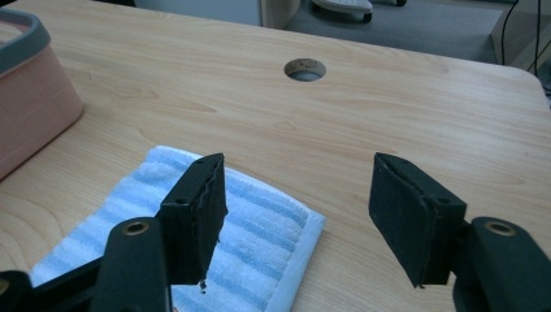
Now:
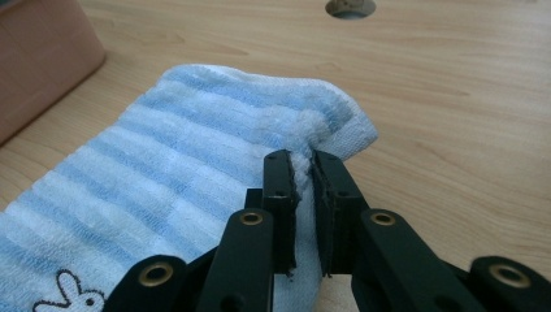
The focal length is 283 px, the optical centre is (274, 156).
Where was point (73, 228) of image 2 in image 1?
hidden
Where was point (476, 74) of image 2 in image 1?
[402, 134]
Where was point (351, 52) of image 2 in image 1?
[304, 112]
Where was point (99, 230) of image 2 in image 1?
hidden
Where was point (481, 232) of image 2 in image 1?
[399, 270]
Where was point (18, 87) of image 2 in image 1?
[0, 145]
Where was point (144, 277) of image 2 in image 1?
on the gripper
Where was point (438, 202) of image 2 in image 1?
[368, 246]
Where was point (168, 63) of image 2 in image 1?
[143, 117]
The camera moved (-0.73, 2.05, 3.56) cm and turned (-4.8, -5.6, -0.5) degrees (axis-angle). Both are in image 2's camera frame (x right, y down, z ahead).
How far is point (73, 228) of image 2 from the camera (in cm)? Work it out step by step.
Same point in image 1: hidden, so can't triangulate
Depth by eye ~ 11.2 cm
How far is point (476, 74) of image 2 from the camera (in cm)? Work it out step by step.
Same point in image 1: (402, 134)
Lens distortion: small
Without the rotation = (402, 134) rotated by (4.8, 5.6, 0.5) degrees = (439, 109)
Shift in x = 439 - 476 = -37 px
Pixels from centre = 439 - 274 = 165 px
Depth = (focal length * move right - pixels from centre * move ahead) / shift = (283 * (-0.73) - 165 * 3.56) / (-37) = (-206.59 - 587.4) / (-37) = -793.99 / (-37) = 21.5 cm
